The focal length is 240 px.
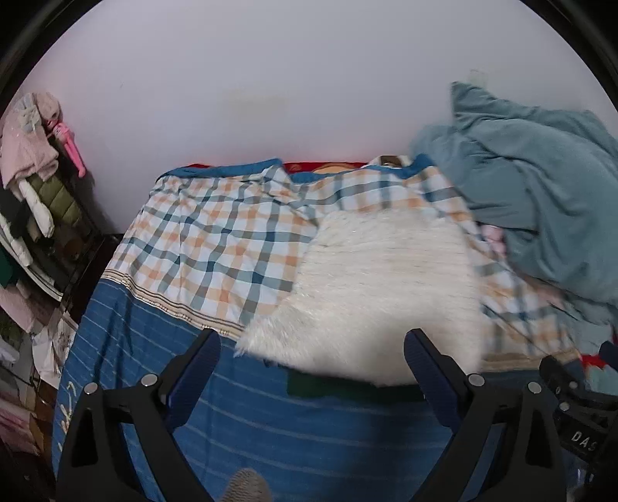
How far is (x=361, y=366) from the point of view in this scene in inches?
10.42

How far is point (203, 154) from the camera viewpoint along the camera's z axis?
90.3 cm

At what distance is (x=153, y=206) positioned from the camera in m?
0.726

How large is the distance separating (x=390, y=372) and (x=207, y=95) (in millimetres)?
1020

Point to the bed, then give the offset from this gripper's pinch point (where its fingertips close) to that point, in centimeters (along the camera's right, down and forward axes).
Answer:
[270,432], offset (-7.4, 25.9, 21.4)

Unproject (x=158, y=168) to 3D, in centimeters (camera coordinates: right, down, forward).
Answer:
(-78.4, -49.3, 96.6)

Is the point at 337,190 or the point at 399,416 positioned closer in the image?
the point at 399,416

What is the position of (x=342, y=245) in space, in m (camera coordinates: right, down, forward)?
(0.042, -0.028, 0.338)

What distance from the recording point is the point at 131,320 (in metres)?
0.478

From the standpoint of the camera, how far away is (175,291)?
533mm

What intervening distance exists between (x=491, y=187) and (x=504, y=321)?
33.8 cm

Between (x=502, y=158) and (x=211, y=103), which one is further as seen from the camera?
(x=211, y=103)

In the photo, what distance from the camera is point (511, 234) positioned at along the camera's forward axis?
456mm

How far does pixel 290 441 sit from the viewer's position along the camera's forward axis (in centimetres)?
33.4

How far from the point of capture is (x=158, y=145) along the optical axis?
2.813 feet

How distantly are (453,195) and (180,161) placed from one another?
3.676ft

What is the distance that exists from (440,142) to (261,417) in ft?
2.732
